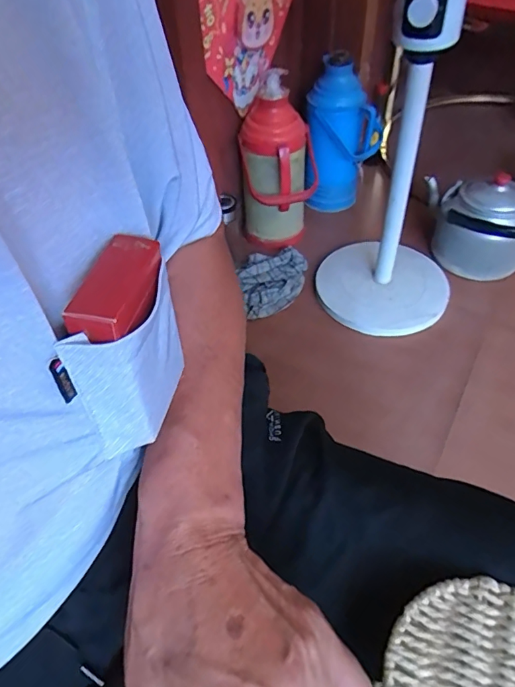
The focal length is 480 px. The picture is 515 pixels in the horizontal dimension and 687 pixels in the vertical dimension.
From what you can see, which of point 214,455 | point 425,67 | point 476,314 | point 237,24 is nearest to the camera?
point 214,455

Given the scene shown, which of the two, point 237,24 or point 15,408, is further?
point 237,24

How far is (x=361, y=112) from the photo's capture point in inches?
45.30

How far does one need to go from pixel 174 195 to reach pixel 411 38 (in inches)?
23.57

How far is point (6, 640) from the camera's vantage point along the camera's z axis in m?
0.235

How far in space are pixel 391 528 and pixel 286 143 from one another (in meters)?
0.896

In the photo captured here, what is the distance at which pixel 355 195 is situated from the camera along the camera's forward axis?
130.6cm

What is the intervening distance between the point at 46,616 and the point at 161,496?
0.082m

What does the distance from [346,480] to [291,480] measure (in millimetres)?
40

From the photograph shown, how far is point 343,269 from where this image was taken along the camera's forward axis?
45.16 inches

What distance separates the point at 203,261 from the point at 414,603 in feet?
0.847

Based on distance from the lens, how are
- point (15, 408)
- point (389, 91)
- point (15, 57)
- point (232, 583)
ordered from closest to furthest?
point (15, 57) < point (15, 408) < point (232, 583) < point (389, 91)

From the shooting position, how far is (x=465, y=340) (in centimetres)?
102.2

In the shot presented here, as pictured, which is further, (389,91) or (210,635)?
(389,91)

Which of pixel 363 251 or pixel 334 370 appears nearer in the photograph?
pixel 334 370

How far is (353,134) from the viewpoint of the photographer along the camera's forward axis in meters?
1.196

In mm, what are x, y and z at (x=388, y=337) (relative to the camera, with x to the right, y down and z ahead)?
(288, -14, 1053)

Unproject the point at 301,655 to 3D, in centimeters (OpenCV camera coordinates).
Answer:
(2.0, 14.3, 22.0)

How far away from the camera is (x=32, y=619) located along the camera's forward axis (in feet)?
0.793

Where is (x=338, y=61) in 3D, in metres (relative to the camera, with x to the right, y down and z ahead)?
(0.186, -0.647, 1.096)

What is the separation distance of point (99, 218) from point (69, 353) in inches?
2.61

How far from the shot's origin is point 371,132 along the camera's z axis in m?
1.220

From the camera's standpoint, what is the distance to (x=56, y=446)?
230 mm
